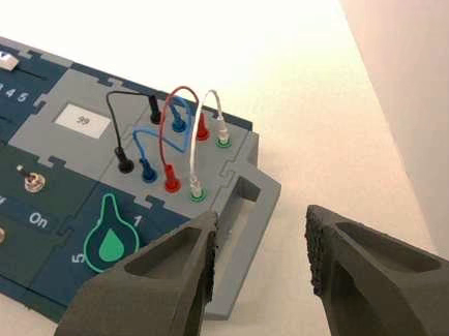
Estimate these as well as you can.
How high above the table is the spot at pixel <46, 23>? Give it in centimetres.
Relative to the table, the height of the spot at pixel <46, 23> is 0.0 cm.
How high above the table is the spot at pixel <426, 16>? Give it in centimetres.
Measured up from the table, the spot at pixel <426, 16> is at 13.7 cm.
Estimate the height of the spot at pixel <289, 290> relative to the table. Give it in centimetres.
Measured up from the table, the spot at pixel <289, 290> is at 0.0 cm.
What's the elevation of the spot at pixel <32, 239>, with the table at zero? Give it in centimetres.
The spot at pixel <32, 239> is 8.3 cm above the table.
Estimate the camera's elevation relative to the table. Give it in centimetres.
The lens's height over the table is 41.6 cm.
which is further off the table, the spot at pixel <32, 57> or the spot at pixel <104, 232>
The one that's higher is the spot at pixel <104, 232>.
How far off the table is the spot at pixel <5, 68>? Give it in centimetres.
Relative to the table, the height of the spot at pixel <5, 68> is 8.8 cm.
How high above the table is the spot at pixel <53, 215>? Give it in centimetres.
The spot at pixel <53, 215> is 8.3 cm above the table.
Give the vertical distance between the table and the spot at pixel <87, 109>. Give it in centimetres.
Relative to the table, the height of the spot at pixel <87, 109> is 8.1 cm.
